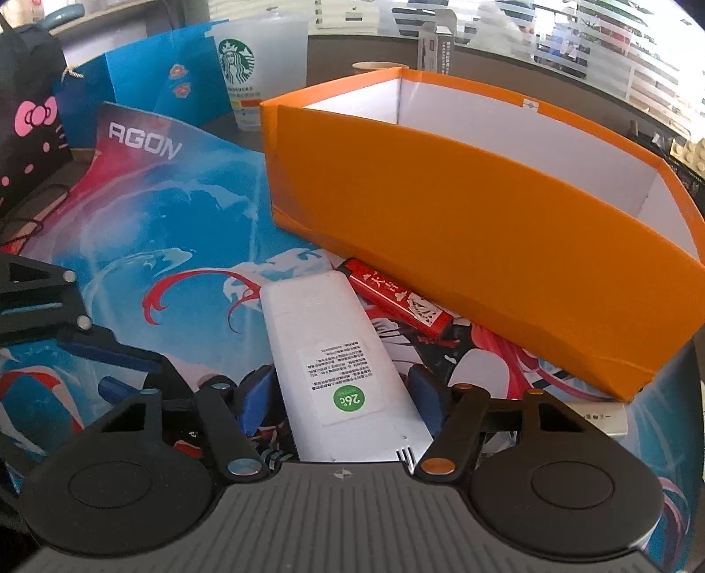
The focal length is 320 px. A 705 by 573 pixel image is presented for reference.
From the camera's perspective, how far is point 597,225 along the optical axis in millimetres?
100

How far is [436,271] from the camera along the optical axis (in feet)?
0.57

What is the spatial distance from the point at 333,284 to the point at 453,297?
6.8cm

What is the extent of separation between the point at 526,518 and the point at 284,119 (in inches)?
8.04

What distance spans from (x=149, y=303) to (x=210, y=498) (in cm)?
19.6

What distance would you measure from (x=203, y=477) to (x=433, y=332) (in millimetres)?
150

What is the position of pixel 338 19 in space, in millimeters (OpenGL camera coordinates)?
(-6, 958, -859)

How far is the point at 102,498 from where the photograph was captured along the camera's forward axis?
37mm

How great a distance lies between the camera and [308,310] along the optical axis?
155 millimetres

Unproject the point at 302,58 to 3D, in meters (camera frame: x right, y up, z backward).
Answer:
(-0.053, 0.333, -0.381)

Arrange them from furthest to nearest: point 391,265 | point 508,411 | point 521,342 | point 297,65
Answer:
point 297,65 → point 391,265 → point 521,342 → point 508,411

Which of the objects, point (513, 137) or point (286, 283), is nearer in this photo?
point (286, 283)

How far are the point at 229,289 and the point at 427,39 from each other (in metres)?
0.40

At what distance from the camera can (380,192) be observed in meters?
0.16

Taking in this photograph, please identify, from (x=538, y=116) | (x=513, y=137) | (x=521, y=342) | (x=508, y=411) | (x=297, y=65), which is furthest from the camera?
(x=297, y=65)

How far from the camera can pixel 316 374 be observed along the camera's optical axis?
12.6 cm

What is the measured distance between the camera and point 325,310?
0.15 m

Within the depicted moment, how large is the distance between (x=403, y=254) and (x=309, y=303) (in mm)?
61

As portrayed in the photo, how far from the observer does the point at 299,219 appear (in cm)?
22.4

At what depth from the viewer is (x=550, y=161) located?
0.802ft

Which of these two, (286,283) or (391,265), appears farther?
(391,265)

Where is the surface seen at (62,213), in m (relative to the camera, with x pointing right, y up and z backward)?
(-0.374, 0.106, -0.315)

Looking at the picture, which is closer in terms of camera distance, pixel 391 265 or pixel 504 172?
pixel 504 172
